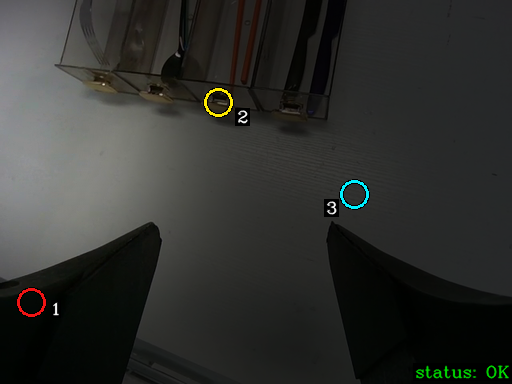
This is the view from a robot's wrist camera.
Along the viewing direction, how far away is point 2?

35 cm

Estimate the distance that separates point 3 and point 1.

32 cm

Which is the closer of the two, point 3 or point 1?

point 1

